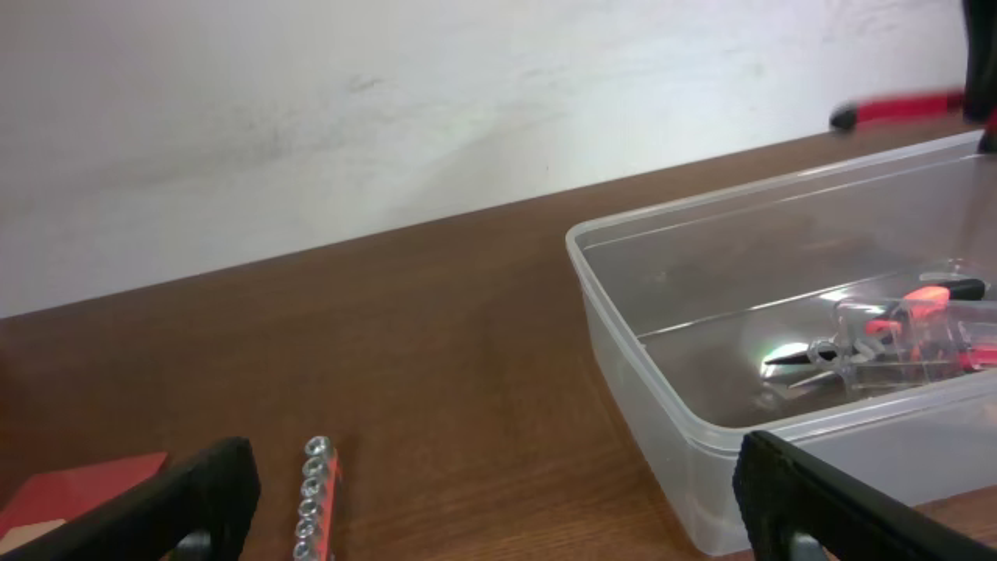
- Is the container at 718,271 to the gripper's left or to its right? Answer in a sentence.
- To line up with the container at 718,271, the gripper must shift right.
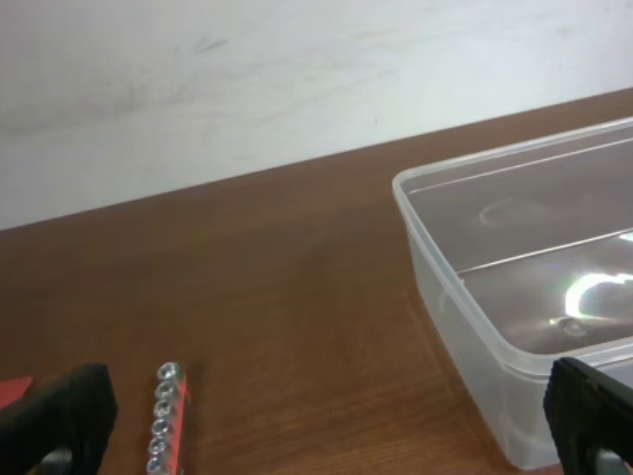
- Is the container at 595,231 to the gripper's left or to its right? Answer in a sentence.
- To line up with the container at 595,231, the gripper must shift right.
